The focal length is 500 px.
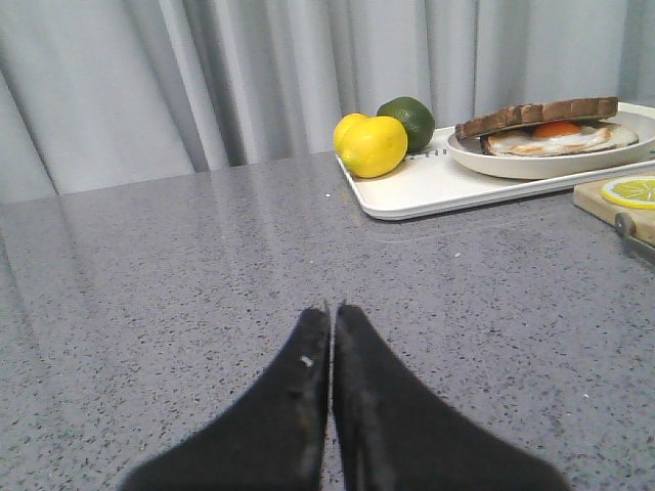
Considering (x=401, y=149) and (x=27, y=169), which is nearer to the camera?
(x=401, y=149)

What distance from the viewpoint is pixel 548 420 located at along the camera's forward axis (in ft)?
0.68

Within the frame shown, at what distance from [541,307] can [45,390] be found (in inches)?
11.01

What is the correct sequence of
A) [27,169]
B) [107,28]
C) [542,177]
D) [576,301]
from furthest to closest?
1. [27,169]
2. [107,28]
3. [542,177]
4. [576,301]

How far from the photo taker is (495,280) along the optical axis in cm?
31.4

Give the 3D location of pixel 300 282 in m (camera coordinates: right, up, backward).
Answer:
(-0.020, -0.042, -0.353)

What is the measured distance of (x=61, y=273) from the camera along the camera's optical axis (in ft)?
1.46

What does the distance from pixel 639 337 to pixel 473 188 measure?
9.78 inches

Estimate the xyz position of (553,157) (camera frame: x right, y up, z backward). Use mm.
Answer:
(196, 57, -440)

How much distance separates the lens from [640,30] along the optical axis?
72.1 centimetres

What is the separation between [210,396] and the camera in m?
0.25

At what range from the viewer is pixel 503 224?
0.39 meters

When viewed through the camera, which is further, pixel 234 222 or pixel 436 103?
pixel 436 103

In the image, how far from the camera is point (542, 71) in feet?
2.47

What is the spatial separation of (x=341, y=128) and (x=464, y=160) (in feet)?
0.56

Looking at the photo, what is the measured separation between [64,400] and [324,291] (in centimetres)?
16.1

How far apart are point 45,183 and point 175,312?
0.46 m

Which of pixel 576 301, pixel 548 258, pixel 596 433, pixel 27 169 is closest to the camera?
pixel 596 433

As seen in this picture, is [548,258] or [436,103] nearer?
[548,258]

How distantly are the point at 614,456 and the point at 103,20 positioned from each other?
0.67 metres

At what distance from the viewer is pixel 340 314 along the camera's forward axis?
0.376ft

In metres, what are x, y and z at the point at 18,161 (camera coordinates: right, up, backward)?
(-0.409, 0.082, -0.669)

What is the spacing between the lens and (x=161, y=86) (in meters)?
0.68
